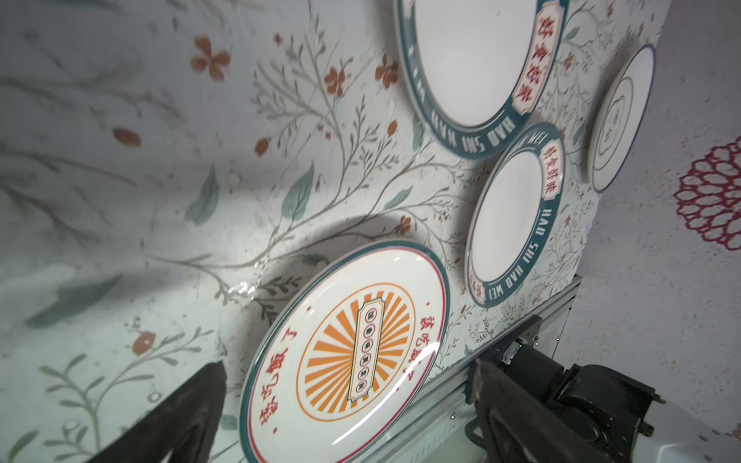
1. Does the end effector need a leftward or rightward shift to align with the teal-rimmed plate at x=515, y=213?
right
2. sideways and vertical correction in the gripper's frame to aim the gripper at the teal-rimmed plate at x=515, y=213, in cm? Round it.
right: 18, down: 3
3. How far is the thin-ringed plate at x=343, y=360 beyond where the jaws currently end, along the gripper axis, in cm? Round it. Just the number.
6
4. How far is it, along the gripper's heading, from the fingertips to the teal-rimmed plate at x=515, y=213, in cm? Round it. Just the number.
20
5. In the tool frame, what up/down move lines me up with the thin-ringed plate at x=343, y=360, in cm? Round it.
down: 7
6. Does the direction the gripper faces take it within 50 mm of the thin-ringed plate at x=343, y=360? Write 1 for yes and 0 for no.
0
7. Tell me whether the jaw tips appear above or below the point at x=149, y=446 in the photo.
above
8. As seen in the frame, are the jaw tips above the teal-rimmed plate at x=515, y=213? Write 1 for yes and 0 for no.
0
